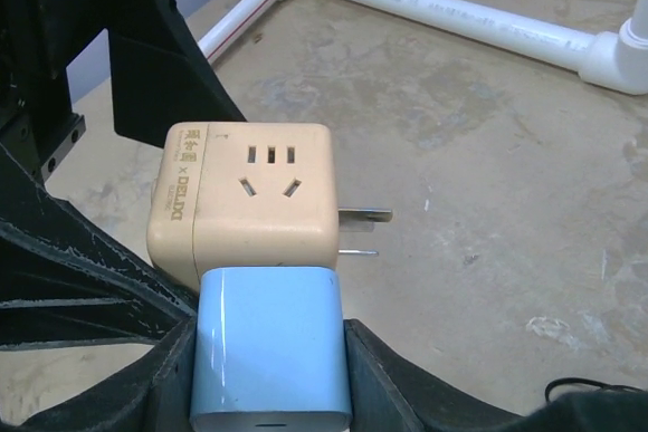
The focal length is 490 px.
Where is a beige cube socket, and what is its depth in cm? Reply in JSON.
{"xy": [245, 211], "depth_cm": 14.3}
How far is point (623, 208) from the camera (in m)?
0.295
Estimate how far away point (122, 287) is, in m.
0.140
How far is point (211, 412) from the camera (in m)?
0.118
